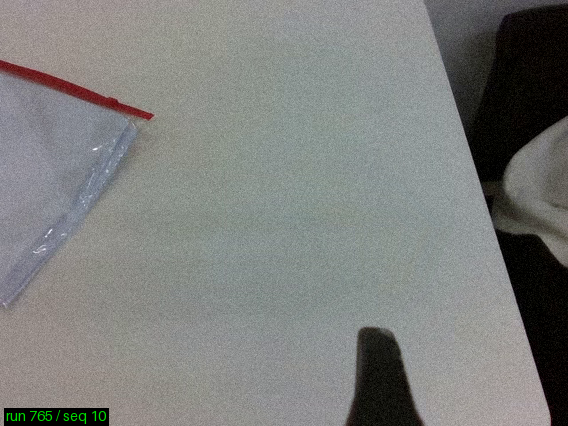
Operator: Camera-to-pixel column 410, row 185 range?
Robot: roughly 576 millimeters
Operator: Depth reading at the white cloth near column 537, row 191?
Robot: roughly 773 millimeters
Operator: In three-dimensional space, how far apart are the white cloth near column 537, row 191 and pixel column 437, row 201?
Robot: roughly 288 millimeters
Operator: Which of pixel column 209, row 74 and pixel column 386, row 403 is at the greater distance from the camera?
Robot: pixel column 209, row 74
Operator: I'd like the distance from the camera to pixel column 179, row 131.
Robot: roughly 594 millimeters
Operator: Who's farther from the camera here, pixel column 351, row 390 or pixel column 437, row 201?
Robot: pixel column 437, row 201
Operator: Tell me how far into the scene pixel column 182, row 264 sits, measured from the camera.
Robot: roughly 511 millimeters
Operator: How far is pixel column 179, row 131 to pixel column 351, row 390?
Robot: roughly 324 millimeters
